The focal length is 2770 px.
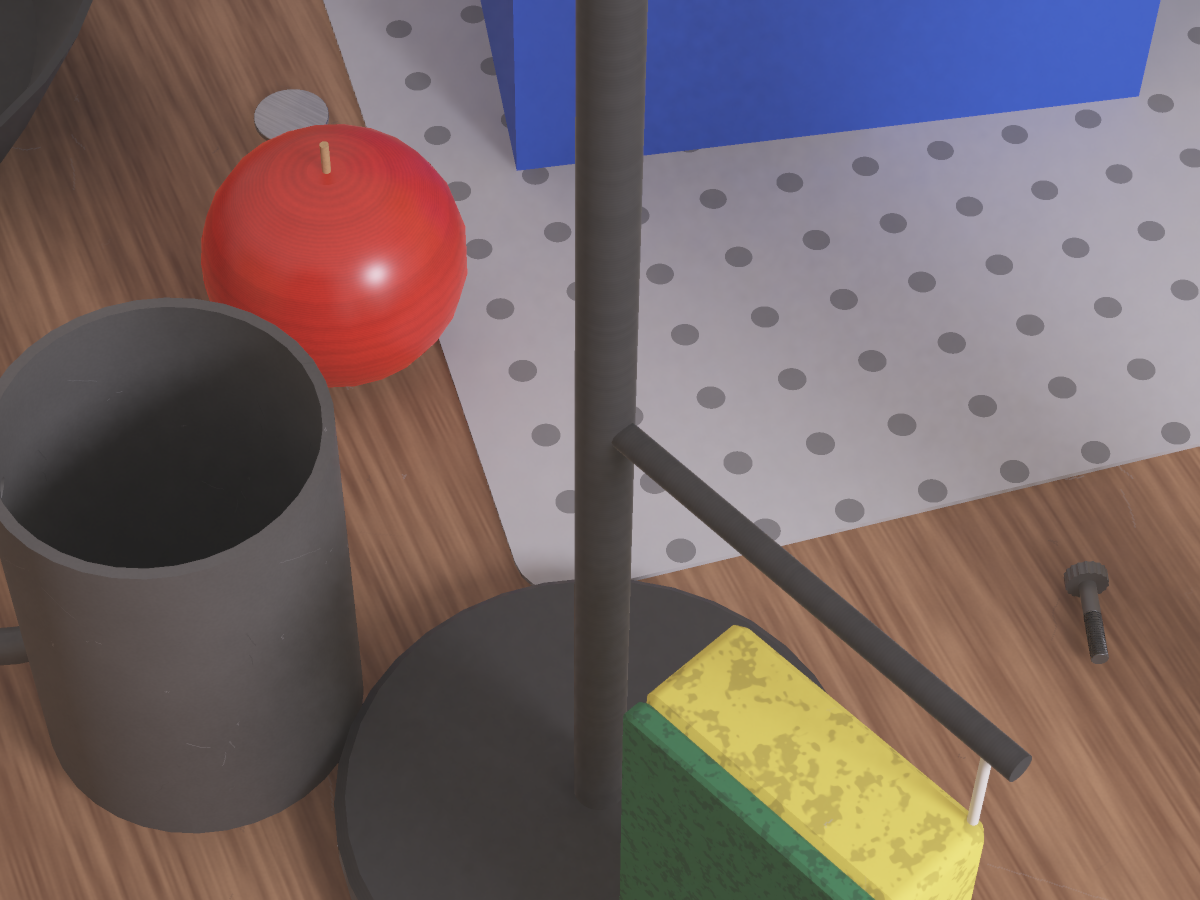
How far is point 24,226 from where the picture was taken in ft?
2.77

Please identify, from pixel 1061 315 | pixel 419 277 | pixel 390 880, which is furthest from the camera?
pixel 1061 315

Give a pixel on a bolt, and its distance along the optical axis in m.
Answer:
[1088, 589], 0.755 m

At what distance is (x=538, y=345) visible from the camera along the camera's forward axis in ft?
2.68

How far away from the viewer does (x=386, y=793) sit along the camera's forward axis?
2.321ft

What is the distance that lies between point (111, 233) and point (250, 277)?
0.331ft

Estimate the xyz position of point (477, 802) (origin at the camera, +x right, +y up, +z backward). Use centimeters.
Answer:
(-3.1, -9.0, -70.6)

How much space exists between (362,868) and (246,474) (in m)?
0.11

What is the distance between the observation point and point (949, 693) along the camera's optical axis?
54.3 cm

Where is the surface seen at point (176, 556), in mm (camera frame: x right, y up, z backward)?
(-115, -29, -756)

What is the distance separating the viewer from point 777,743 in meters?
0.57

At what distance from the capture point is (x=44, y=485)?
0.70 meters

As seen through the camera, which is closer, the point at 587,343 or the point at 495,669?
the point at 587,343

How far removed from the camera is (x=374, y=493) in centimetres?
78.4

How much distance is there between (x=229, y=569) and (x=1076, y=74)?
363mm

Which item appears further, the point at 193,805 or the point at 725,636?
the point at 193,805

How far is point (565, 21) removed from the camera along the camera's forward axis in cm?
81.3

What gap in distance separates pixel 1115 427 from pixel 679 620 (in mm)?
149
